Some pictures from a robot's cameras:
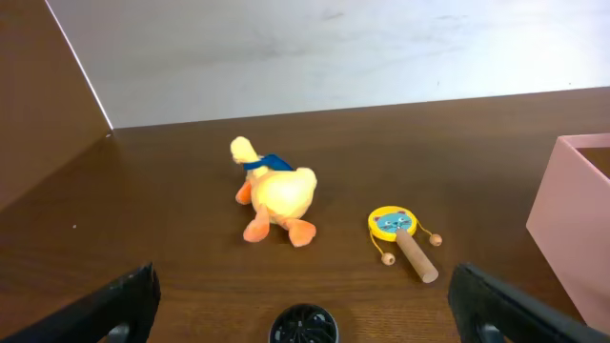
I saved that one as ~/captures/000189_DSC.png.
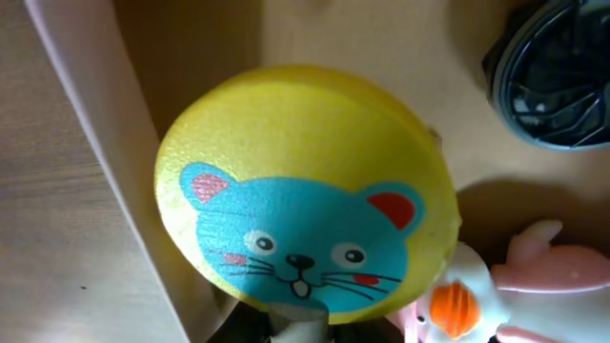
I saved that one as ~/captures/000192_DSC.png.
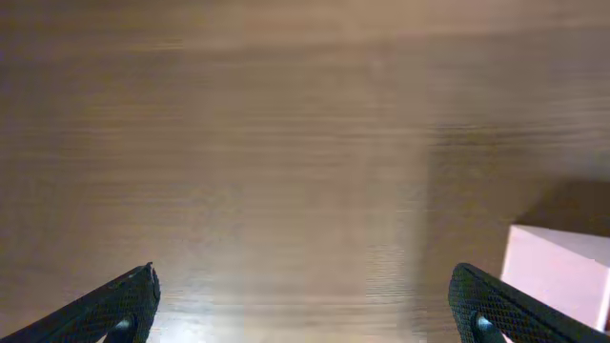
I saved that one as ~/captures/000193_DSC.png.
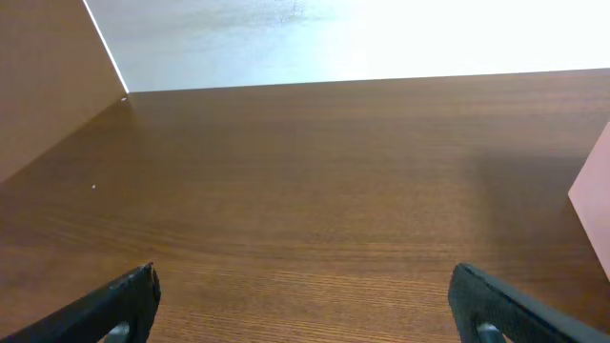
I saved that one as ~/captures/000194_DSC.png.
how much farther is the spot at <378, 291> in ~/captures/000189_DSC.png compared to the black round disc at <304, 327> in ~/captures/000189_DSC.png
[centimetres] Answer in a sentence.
Subtracting the depth of the black round disc at <304, 327> in ~/captures/000189_DSC.png from that of the spot at <378, 291> in ~/captures/000189_DSC.png gives 4.2 centimetres.
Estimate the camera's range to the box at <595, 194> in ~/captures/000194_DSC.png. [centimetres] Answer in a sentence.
Measured from the camera, the box at <595, 194> in ~/captures/000194_DSC.png is 26.0 centimetres away.
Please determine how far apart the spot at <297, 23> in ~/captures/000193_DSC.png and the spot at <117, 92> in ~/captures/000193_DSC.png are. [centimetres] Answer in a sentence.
Measured point to point, the spot at <297, 23> in ~/captures/000193_DSC.png and the spot at <117, 92> in ~/captures/000193_DSC.png are 19.8 centimetres apart.
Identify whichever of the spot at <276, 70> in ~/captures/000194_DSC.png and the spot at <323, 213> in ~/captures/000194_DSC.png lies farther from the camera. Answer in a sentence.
Between the spot at <276, 70> in ~/captures/000194_DSC.png and the spot at <323, 213> in ~/captures/000194_DSC.png, the greater distance from the camera belongs to the spot at <276, 70> in ~/captures/000194_DSC.png.
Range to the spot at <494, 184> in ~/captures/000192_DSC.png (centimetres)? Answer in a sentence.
Along the camera's viewing axis, the spot at <494, 184> in ~/captures/000192_DSC.png is 13.9 centimetres out.
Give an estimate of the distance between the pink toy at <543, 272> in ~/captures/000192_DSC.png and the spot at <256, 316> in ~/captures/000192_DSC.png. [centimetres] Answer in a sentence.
Taking depth into account, the pink toy at <543, 272> in ~/captures/000192_DSC.png and the spot at <256, 316> in ~/captures/000192_DSC.png are 12.4 centimetres apart.
